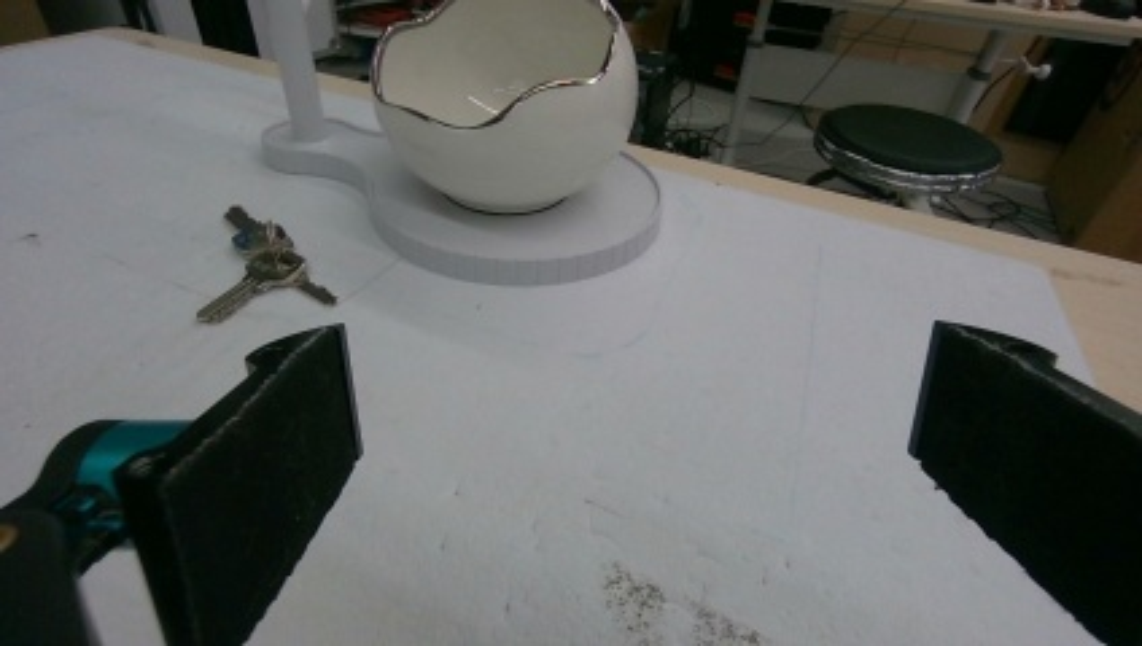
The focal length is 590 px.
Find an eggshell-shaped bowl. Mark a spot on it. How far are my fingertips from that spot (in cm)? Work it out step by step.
Where the fingertips would meet: at (616, 367), depth: about 11.2 cm
Eggshell-shaped bowl: at (505, 74), depth: about 34.0 cm
Ahead = object depth - fingertip depth = 34.0 - 11.2 = 22.8 cm
Right of the fingertips: about -4.6 cm
Down from the fingertips: about -15.4 cm
Total distance = sqrt(ahead^2 + right^2 + down^2) = sqrt(22.8^2 + (-4.6)^2 + (-15.4)^2) = 27.9 cm
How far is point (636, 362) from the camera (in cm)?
24.9
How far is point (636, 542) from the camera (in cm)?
18.4
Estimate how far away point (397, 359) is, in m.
0.24
